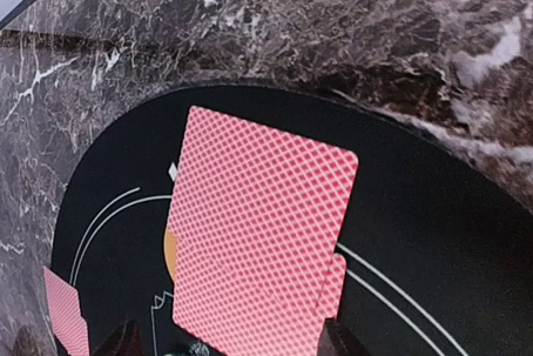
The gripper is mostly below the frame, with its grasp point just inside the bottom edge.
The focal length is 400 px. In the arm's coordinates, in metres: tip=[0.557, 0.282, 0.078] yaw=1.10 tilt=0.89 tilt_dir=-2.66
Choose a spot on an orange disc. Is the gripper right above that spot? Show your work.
Orange disc: pixel (169, 255)
Going straight down, the gripper lands at: (337, 290)
Error right in the picture ≈ -0.096 m
Error up in the picture ≈ -0.004 m
Picture right, in the arm's axes = (cos(yaw), sin(yaw)) = (cos(1.10), sin(1.10)) = (0.454, 0.891)
Picture up, in the arm's axes = (-sin(yaw), cos(yaw)) = (-0.891, 0.454)
Move = error right · picture right + error up · picture up = -0.096 · (0.454, 0.891) + (-0.004) · (-0.891, 0.454) = (-0.040, -0.087) m
Target = tip + move = (0.557, 0.282) + (-0.040, -0.087) = (0.517, 0.195) m
Distance to move = √((-0.040)² + (-0.087)²) = 0.096 m
Lined up (within 0.02 m)? 0.096 ≥ 0.02, so no
